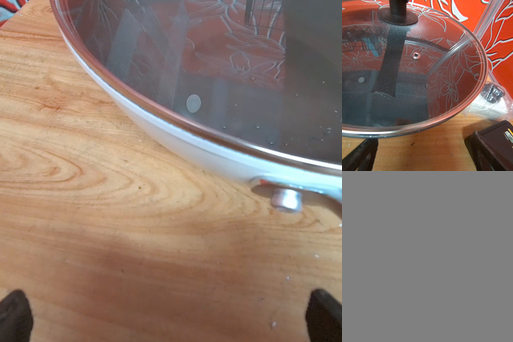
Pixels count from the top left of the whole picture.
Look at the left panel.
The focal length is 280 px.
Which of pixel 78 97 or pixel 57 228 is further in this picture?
pixel 78 97

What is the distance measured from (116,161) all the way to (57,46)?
153mm

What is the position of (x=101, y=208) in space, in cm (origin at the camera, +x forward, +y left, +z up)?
(18.1, 4.4, -2.2)

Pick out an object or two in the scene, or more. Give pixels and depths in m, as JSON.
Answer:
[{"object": "white frying pan", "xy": [165, 131], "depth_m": 0.102}]

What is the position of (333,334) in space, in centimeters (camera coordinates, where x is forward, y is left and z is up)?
(8.7, -4.7, -4.4)

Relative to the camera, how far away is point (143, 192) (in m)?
0.19

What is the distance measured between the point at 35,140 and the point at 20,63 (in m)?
0.10

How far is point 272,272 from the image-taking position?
0.535 feet

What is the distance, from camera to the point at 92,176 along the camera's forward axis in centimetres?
19.3

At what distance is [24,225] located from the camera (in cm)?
17.5

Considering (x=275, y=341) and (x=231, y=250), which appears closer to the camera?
(x=275, y=341)

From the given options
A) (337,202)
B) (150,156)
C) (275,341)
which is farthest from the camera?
(150,156)

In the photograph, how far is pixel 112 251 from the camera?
0.17 meters

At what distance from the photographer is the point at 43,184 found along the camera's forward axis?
0.623 ft

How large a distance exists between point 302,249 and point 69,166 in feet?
0.52

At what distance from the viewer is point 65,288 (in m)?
0.16

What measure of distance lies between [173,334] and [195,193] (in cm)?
7.6

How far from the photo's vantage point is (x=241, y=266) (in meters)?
0.17
